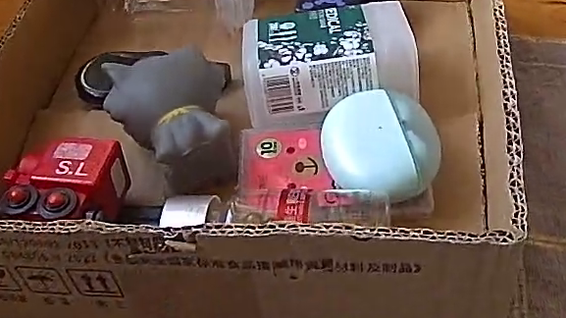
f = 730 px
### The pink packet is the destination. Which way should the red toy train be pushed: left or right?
right

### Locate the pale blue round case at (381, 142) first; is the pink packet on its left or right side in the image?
left

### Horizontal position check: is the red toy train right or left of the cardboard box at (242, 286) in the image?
left

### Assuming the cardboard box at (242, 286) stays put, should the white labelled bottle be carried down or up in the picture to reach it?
down

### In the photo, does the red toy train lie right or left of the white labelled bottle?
left

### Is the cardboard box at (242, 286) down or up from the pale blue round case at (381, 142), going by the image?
down

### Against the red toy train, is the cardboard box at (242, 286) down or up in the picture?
down

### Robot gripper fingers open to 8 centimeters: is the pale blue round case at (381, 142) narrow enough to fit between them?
yes

